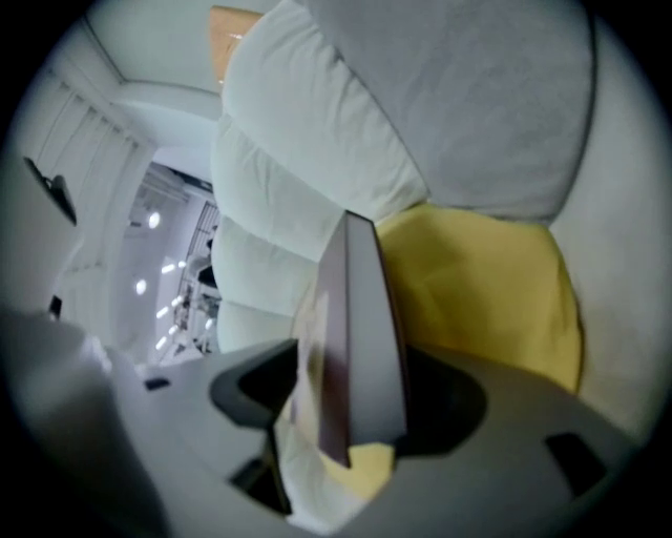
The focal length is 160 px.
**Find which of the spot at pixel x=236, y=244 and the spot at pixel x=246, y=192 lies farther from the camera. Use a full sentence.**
As for the spot at pixel x=236, y=244 and the spot at pixel x=246, y=192, the farther away is the spot at pixel x=236, y=244.

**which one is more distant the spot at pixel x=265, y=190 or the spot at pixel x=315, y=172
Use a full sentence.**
Ranking the spot at pixel x=265, y=190 and the spot at pixel x=315, y=172 by depth, the farther comes out as the spot at pixel x=265, y=190.

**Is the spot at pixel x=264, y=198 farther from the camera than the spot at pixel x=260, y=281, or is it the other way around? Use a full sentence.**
From the camera's viewpoint, the farther of the spot at pixel x=264, y=198 and the spot at pixel x=260, y=281 is the spot at pixel x=260, y=281.

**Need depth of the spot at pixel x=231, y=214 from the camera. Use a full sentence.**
Relative to the camera, the spot at pixel x=231, y=214 sits at a depth of 25.6 cm.

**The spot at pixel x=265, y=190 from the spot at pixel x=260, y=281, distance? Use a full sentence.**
The distance from the spot at pixel x=265, y=190 to the spot at pixel x=260, y=281 is 18.1 cm.

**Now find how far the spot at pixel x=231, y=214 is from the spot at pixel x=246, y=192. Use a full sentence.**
The distance from the spot at pixel x=246, y=192 to the spot at pixel x=231, y=214 is 6.5 cm.

